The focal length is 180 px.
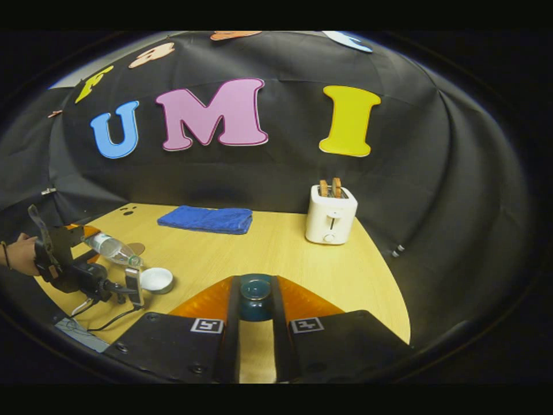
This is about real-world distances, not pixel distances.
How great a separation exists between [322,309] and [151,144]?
0.760 meters

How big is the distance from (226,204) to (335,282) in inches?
21.11

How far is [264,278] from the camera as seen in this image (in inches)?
5.40

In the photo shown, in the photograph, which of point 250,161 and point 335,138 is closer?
point 335,138

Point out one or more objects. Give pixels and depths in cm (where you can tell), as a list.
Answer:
- dark teal teacup lid (255, 297): 11.1 cm
- wooden table (287, 253): 45.3 cm
- round brown coaster (136, 248): 40.1 cm
- bottle (112, 249)
- folded blue towel (207, 219): 60.5 cm
- white toaster (329, 214): 45.2 cm

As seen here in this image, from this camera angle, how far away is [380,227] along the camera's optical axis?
0.691 m

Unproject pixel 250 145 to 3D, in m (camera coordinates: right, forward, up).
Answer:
(-0.077, 0.530, 0.230)

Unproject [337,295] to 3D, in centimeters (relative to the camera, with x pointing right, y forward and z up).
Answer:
(13.8, 30.5, -20.4)

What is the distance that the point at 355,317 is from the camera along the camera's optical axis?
64 millimetres

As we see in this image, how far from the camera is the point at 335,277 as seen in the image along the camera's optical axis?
36.1cm

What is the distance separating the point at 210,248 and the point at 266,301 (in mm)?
401

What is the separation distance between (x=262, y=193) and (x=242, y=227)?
0.175 m

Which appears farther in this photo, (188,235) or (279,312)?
(188,235)

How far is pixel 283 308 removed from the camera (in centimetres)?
8.8

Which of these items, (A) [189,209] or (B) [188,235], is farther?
(A) [189,209]

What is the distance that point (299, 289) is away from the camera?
115 mm

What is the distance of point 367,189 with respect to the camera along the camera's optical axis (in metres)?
0.601

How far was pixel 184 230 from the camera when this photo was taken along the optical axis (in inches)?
21.55
